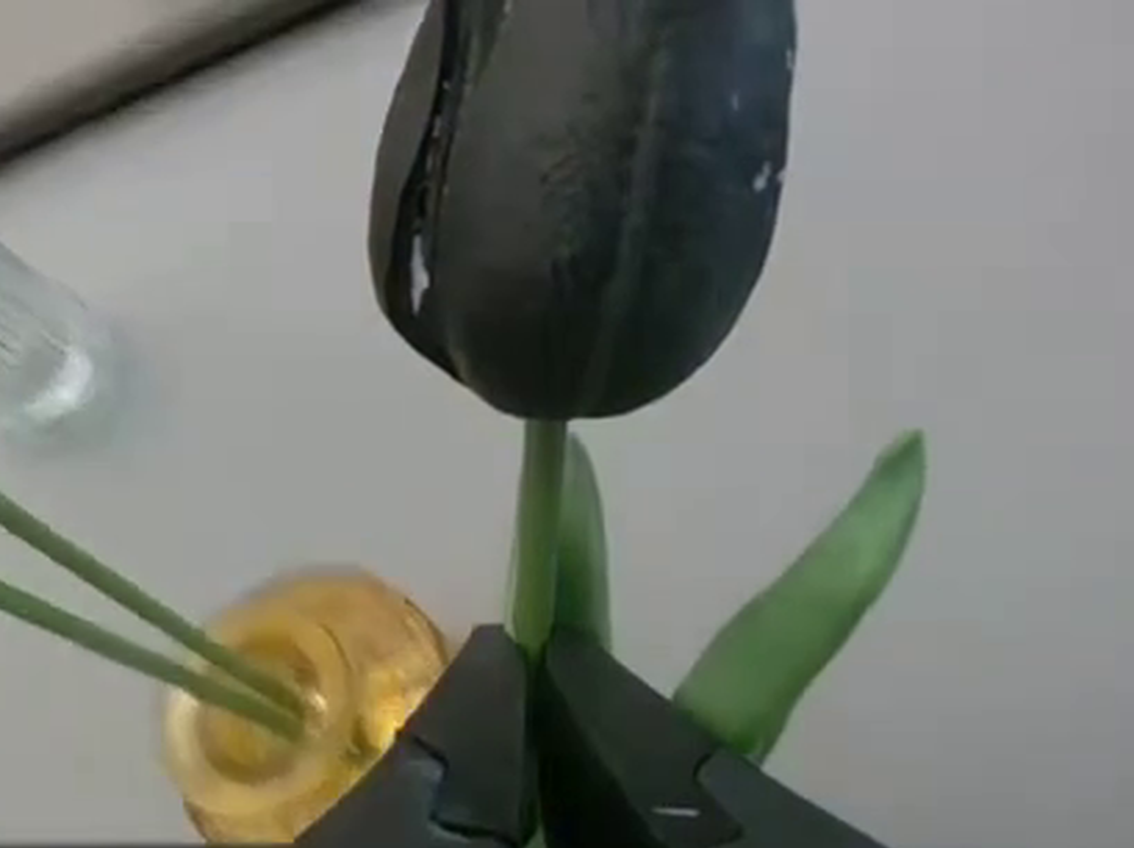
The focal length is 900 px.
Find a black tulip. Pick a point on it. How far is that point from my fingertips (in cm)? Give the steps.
Where the fingertips would meet: pixel (539, 657), depth ≈ 10.9 cm
Black tulip: pixel (580, 156), depth ≈ 7.7 cm
Ahead = object depth − fingertip depth = 7.7 − 10.9 = -3.2 cm
Right of the fingertips ≈ 0.0 cm
Down from the fingertips ≈ -4.8 cm
Straight-line distance = √(ahead² + right² + down²) = √((-3.2)² + 0.0² + (-4.8)²) = 5.8 cm
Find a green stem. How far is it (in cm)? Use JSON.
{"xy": [15, 605], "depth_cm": 33.9}
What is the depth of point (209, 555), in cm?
32.3
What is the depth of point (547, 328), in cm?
8.3
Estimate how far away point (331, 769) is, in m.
0.182
